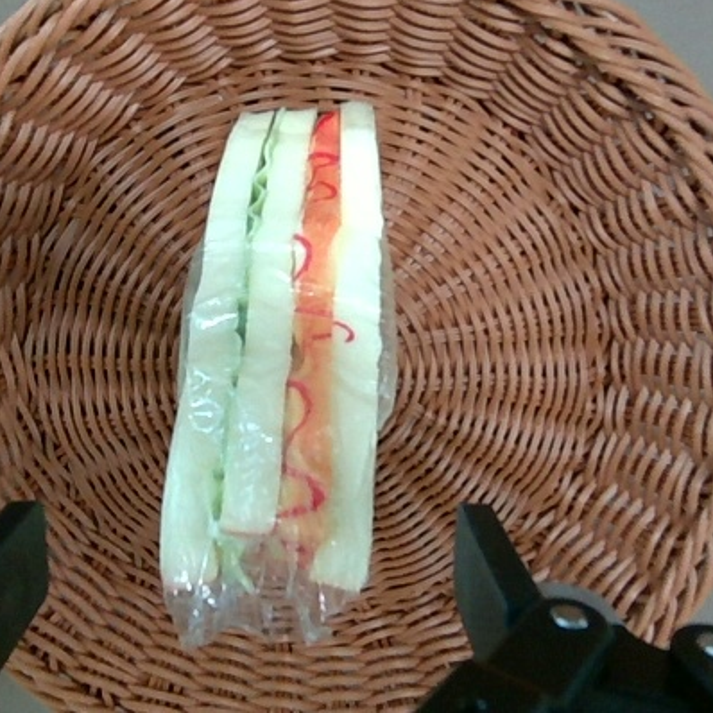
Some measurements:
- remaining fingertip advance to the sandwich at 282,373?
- 0.8 centimeters
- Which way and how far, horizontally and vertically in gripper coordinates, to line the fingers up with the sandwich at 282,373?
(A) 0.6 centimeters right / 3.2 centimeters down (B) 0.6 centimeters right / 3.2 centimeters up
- B
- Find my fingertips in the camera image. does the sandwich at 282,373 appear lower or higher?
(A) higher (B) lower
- A
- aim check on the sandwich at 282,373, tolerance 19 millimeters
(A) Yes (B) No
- B
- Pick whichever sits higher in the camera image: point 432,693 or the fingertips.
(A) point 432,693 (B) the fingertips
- B
